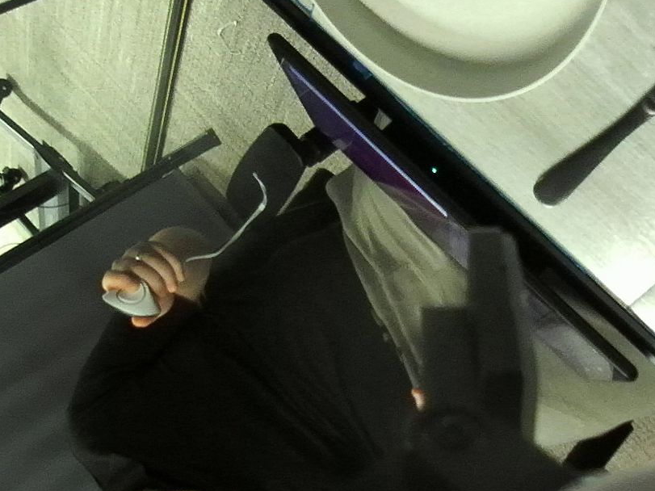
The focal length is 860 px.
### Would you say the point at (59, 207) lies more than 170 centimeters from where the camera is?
Yes

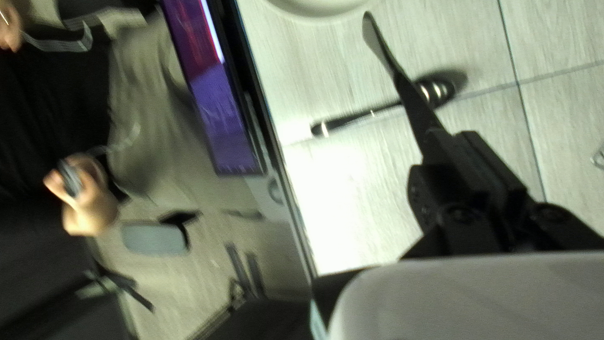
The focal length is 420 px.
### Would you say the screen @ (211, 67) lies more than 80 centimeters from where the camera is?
No

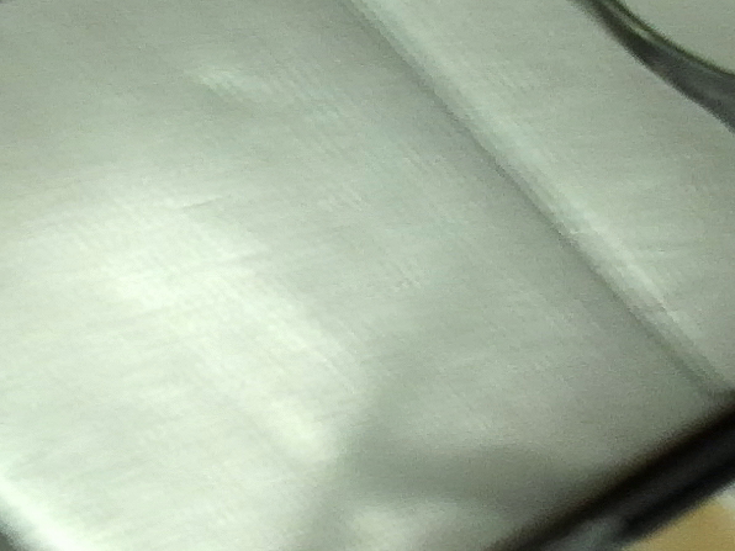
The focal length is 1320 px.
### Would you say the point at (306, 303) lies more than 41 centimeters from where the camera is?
Yes

